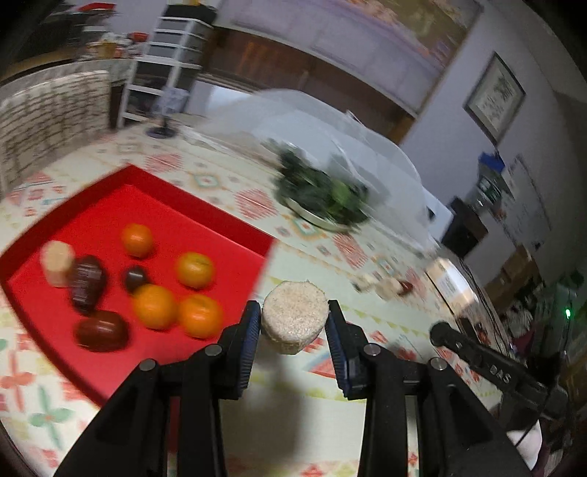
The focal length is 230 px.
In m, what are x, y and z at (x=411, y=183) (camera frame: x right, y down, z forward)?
(0.318, -0.171, 0.527)

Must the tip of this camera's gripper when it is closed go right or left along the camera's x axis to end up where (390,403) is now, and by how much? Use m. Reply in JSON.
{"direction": "right", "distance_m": 0.027}

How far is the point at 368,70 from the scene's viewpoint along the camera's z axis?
101.5 cm

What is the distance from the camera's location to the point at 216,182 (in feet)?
1.159

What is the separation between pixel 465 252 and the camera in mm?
1424

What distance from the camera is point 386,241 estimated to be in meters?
0.507

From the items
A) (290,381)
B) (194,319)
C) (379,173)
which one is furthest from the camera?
(379,173)

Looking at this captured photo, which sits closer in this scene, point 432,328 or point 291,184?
point 432,328

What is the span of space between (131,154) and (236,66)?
4.661 ft

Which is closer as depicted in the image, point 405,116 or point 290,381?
point 290,381

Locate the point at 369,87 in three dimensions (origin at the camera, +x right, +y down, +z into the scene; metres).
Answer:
(0.517, -1.077, 1.165)

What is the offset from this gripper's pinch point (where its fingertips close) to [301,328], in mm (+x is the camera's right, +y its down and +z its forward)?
(4, 3, -31)

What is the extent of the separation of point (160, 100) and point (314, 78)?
124.3 centimetres

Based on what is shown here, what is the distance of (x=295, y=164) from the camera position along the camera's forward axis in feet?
1.334

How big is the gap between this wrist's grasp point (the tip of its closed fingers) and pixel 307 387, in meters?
0.106

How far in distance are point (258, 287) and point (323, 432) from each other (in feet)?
0.542

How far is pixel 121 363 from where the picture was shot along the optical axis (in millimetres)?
115

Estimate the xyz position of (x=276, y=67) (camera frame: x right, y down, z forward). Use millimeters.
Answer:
(-111, -1229, 1171)

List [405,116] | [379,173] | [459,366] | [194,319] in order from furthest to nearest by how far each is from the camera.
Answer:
1. [405,116]
2. [379,173]
3. [459,366]
4. [194,319]

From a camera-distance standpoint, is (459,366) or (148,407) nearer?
(148,407)

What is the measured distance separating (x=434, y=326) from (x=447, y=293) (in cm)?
34.0

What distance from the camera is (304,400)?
0.551ft

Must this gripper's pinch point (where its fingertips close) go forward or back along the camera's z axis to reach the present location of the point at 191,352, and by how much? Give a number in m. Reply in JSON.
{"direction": "forward", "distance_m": 0.024}

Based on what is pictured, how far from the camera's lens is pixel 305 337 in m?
0.098

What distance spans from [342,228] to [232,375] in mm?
369

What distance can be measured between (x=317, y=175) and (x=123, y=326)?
0.368m

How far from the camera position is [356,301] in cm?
29.9
